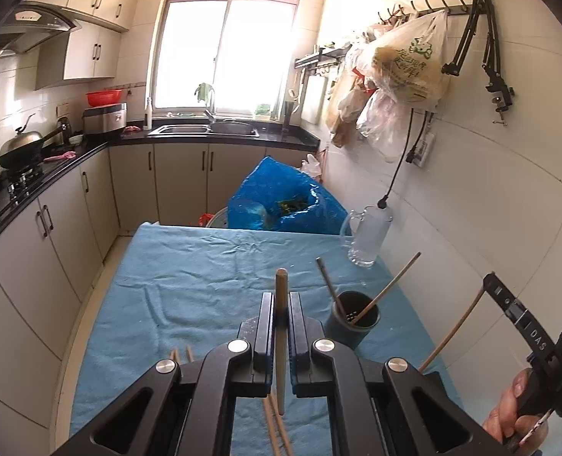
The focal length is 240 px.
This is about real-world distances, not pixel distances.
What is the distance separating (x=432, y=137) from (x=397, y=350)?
1.929 feet

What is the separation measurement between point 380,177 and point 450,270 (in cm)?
46.5

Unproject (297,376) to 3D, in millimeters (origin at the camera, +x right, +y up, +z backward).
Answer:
(5, -47, -64)

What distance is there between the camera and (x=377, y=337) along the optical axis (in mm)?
416

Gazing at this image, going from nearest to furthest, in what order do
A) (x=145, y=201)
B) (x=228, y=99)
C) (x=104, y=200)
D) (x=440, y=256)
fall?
1. (x=440, y=256)
2. (x=104, y=200)
3. (x=145, y=201)
4. (x=228, y=99)

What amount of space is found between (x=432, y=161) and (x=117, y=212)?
6.301 feet

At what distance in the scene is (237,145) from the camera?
140.8 centimetres

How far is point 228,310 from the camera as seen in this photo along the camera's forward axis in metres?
0.422

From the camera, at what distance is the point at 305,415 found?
0.880 ft

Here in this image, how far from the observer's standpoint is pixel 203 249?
55.7 centimetres

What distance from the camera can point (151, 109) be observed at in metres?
1.424

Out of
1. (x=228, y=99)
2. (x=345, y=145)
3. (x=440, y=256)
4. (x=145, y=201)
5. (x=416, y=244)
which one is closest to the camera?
(x=440, y=256)

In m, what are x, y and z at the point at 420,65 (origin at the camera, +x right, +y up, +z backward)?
(0.361, 0.431, -0.419)

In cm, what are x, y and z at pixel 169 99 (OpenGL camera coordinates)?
(-97.2, 113.8, -167.3)

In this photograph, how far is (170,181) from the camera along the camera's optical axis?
143.6 cm

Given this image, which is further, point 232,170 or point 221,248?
point 232,170

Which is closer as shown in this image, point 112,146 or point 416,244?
point 416,244

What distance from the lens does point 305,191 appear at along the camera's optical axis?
3.005ft

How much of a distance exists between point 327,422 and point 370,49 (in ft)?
2.763

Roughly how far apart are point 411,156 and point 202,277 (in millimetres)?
695

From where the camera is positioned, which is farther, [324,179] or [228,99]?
[228,99]

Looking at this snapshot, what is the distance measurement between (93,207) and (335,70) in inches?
66.99

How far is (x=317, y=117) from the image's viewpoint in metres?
1.460
